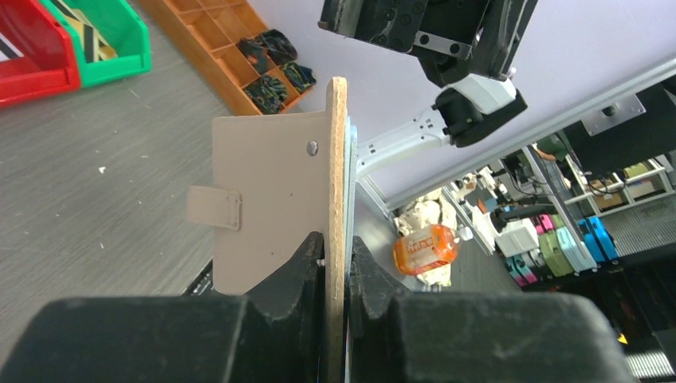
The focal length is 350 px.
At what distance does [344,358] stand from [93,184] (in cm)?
46.5

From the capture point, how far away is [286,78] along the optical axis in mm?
795

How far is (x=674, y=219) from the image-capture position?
4.324 meters

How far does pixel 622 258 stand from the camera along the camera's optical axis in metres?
4.373

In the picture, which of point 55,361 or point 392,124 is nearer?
point 55,361

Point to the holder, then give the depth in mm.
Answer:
(271, 191), 176 mm

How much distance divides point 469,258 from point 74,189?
4.026m

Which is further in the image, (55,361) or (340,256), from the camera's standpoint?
(340,256)

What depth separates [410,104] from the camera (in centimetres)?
85.8

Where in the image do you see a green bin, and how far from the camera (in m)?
[104,40], 0.536 m

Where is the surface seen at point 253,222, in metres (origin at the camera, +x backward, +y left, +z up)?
(-0.184, 0.045, -0.015)

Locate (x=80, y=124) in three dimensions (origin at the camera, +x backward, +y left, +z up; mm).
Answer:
(-457, 346, 92)

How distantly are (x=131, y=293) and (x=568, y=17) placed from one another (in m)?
0.878

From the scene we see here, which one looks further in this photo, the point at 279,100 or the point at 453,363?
the point at 279,100

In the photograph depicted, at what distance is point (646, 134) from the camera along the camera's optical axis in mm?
787

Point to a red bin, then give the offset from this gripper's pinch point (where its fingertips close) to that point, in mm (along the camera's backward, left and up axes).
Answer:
[32, 56], offset (-296, 397, 197)

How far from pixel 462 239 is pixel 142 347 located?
2.973ft

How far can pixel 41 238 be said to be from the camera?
14.71 inches

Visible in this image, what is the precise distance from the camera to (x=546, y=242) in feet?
15.022

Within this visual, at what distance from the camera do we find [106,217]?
1.420 ft
